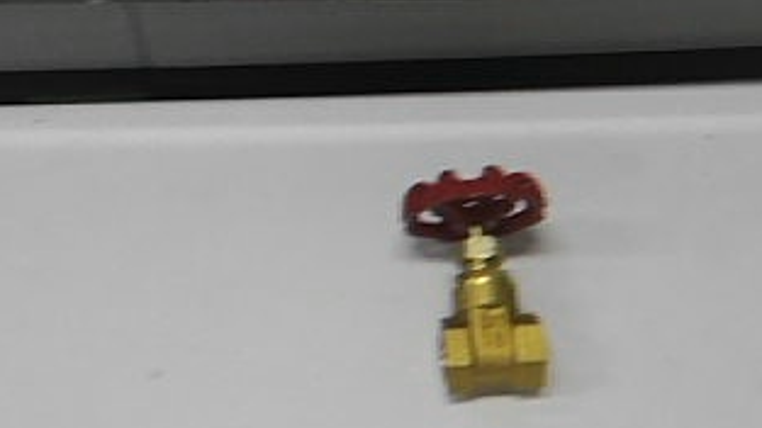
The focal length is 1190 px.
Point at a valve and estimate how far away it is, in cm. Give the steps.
Position in the image: (492, 341)
Opposite edges: (471, 177), (487, 393)
Size in the image = sqrt((487 - 471)**2 + (393 - 177)**2) = 217 px
True size ~ 7.3 cm
Distance = focal length * true size / size in the image = 1190 * 7.3 / 217 = 40.0 cm
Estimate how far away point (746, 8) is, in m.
0.45
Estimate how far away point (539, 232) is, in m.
0.44
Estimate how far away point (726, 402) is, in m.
0.42
